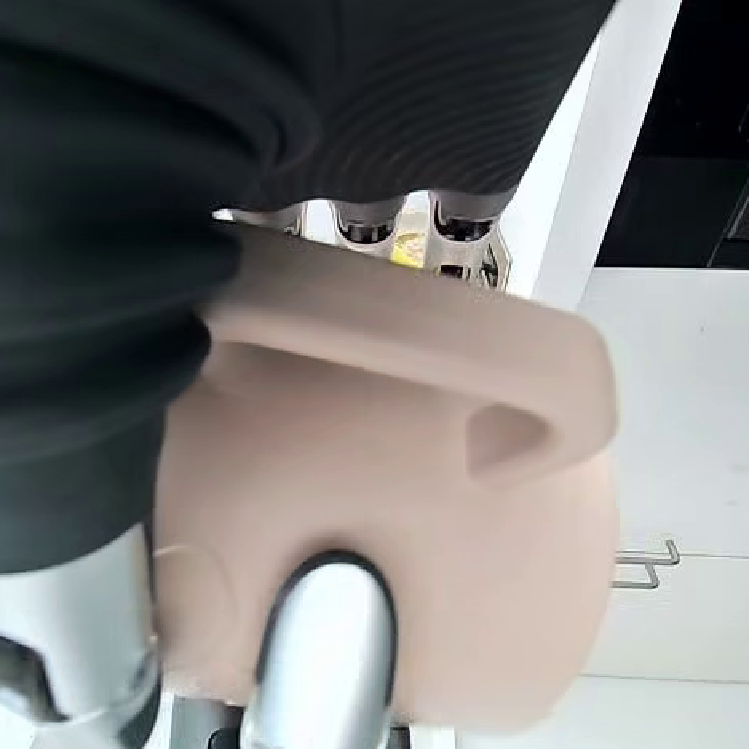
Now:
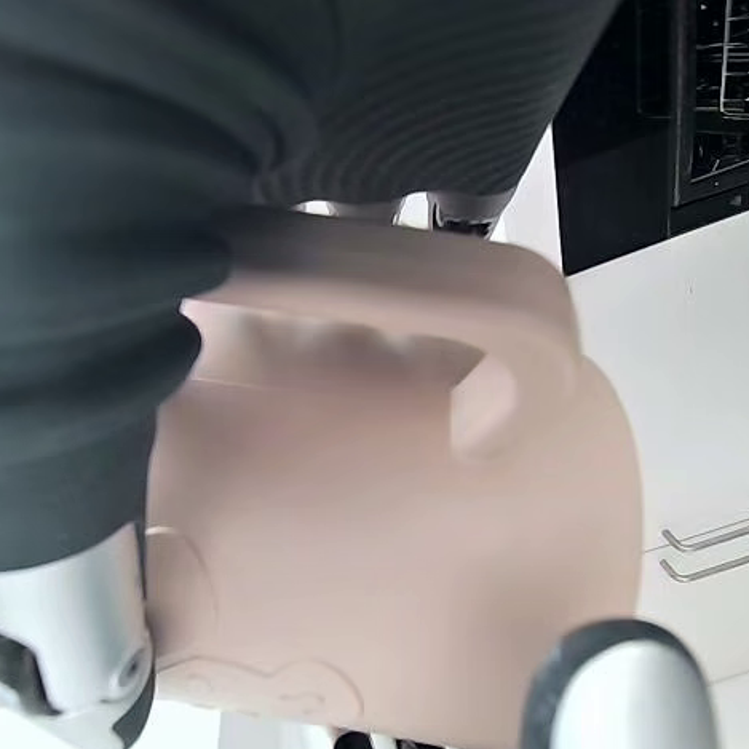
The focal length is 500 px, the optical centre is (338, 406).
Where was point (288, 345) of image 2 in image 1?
hidden
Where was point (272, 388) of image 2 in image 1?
hidden
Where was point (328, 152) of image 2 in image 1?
on the gripper
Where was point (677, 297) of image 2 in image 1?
[687, 330]
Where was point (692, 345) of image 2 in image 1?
[678, 380]
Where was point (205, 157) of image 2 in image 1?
on the gripper
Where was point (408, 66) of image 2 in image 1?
on the gripper
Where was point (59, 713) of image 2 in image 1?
on the gripper
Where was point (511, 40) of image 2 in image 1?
on the gripper
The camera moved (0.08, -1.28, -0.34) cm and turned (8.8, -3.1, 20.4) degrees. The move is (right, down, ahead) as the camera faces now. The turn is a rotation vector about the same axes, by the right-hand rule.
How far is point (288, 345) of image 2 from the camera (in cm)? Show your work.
In image 1: hidden, so can't triangulate
Estimated depth: about 10.1 cm
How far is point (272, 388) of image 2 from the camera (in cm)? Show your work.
In image 1: hidden, so can't triangulate
Estimated depth: about 10.0 cm
